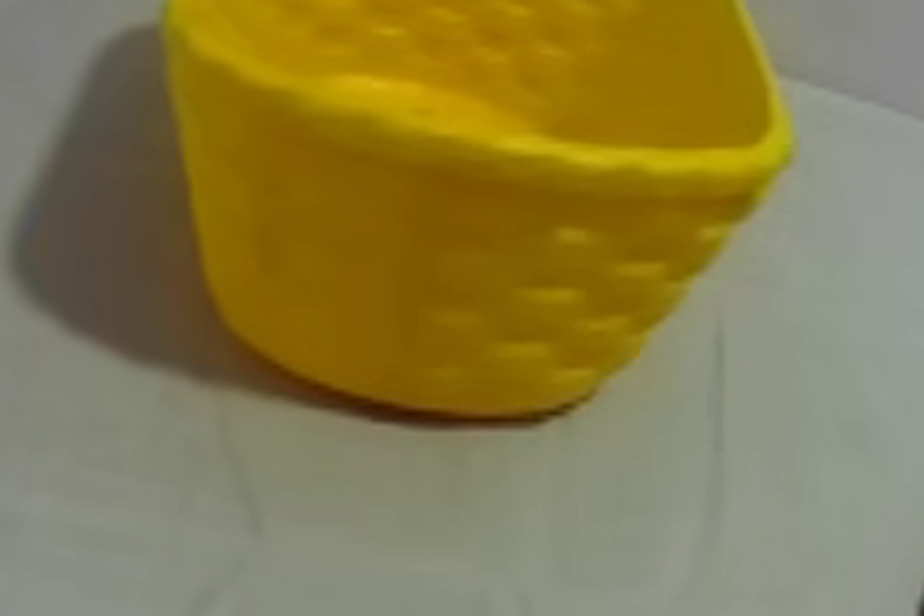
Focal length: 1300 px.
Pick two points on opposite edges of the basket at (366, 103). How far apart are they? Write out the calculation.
True size ≈ 17.2 cm
Endpoints: (169, 31), (725, 235)
Size in the image = √((725 - 169)² + (235 - 31)²) = 592 px
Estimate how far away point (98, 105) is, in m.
0.514
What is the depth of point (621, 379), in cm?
47.1
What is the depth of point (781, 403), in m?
0.486
